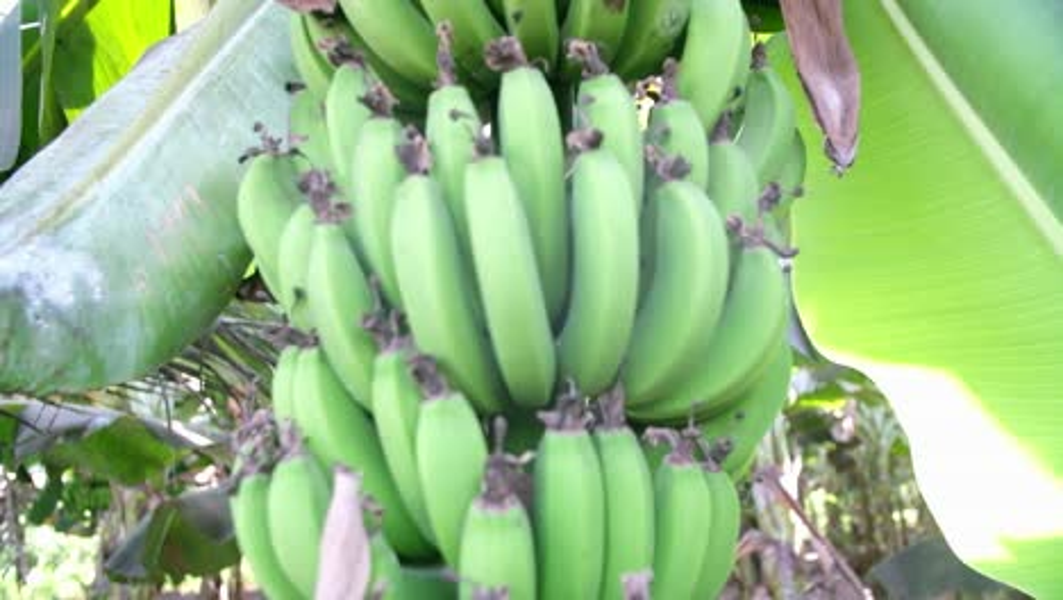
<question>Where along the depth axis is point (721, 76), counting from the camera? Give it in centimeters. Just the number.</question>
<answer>103.4</answer>
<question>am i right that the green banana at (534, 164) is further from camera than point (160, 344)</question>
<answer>Nope</answer>
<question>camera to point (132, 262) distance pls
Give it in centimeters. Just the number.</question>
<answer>109.2</answer>
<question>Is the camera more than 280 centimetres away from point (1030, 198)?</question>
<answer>Nope</answer>
